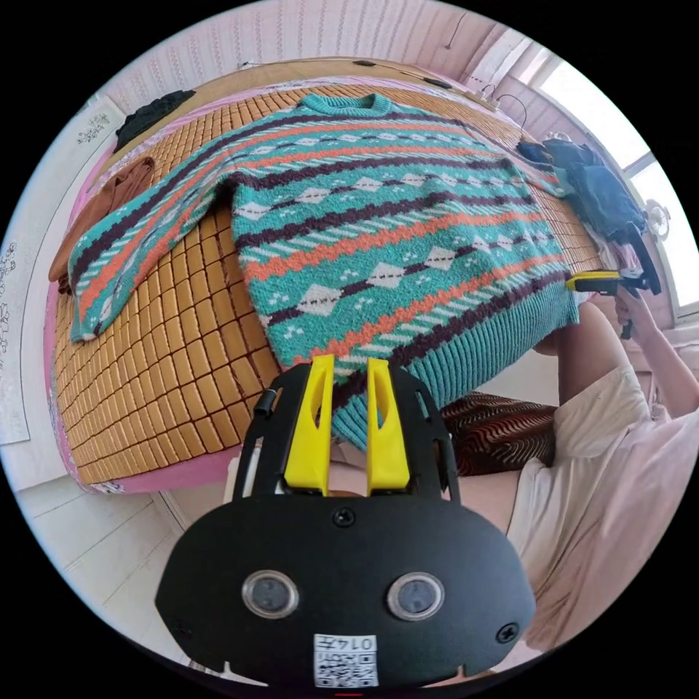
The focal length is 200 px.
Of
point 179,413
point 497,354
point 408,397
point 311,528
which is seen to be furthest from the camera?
point 497,354

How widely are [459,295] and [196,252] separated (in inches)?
12.08

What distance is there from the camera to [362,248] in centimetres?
19.2

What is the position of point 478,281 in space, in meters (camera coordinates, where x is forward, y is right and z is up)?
(0.205, 0.146, 0.087)

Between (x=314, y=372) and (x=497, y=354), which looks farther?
(x=497, y=354)

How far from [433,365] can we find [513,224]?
287mm

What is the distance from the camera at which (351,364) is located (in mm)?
179

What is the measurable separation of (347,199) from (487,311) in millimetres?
205

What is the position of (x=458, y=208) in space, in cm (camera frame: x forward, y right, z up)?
(20.7, 13.7, 19.3)

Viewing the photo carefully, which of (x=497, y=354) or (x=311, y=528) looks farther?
(x=497, y=354)

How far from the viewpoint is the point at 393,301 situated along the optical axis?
0.625ft

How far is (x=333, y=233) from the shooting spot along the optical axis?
189 millimetres

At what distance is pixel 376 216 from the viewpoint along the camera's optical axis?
7.84 inches

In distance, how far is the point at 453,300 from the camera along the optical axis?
201 mm

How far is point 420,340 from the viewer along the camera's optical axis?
7.49 inches

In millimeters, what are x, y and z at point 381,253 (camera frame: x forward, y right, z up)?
(197, 30, 106)

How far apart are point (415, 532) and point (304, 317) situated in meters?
0.168

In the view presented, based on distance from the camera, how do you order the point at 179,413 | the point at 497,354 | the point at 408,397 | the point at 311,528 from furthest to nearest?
the point at 497,354 → the point at 179,413 → the point at 408,397 → the point at 311,528

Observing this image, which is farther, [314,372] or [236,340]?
[236,340]

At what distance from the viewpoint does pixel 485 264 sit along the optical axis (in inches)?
7.96

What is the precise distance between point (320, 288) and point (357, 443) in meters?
0.145

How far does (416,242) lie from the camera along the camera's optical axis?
20.4cm

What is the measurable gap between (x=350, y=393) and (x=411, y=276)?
0.133 metres
